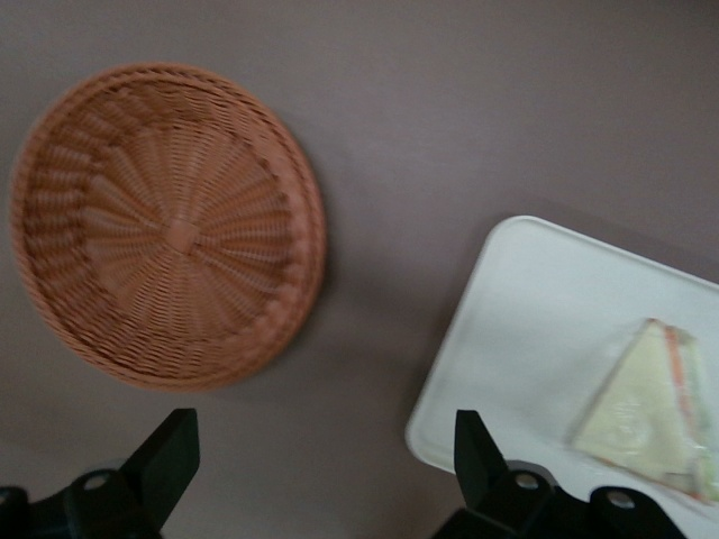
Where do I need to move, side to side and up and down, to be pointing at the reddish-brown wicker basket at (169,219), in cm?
17.8 centimetres left, then 6.2 centimetres up
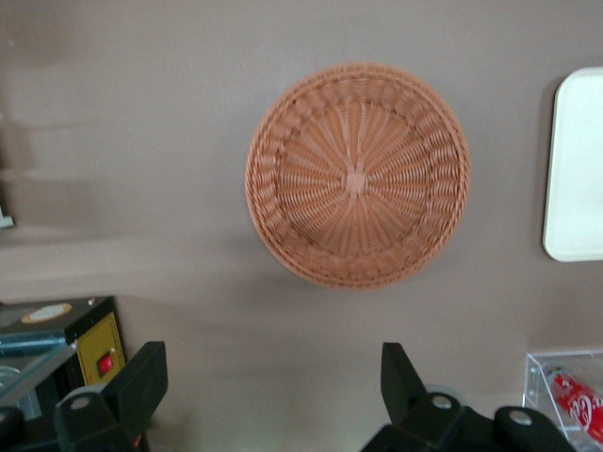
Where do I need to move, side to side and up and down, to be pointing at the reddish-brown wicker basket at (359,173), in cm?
9.3 centimetres right, then 7.3 centimetres up
